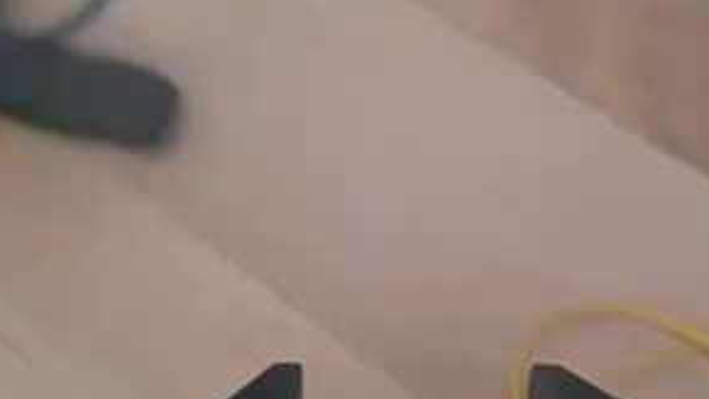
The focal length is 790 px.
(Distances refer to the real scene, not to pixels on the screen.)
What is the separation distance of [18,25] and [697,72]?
8.01 inches

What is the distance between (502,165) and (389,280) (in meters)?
0.045

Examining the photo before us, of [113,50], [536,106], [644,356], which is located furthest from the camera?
[113,50]

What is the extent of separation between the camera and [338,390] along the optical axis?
0.214 m

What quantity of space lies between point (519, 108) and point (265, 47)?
7.7 cm

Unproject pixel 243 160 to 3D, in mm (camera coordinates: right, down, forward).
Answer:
(-33, -11, 234)

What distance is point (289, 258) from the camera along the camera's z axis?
225mm

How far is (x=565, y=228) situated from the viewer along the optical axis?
216mm

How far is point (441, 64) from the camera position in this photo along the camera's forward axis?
233 mm

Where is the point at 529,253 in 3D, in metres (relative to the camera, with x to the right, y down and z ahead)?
(0.047, 0.015, 0.216)

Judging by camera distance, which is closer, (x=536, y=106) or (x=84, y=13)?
(x=536, y=106)

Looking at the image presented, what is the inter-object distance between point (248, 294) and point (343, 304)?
2.8 centimetres

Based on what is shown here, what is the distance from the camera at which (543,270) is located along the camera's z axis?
21.5 centimetres

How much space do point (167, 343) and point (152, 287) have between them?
0.67 inches

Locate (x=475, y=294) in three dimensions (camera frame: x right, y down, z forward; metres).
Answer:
(0.033, 0.026, 0.215)

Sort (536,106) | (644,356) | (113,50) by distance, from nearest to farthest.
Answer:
1. (644,356)
2. (536,106)
3. (113,50)

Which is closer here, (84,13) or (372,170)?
(372,170)

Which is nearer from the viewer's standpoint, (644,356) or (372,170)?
(644,356)

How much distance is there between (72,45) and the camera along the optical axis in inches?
9.85

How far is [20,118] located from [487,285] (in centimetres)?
14.6

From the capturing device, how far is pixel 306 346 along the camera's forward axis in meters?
0.218

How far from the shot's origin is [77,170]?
240mm

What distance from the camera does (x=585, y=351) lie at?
20.8 centimetres
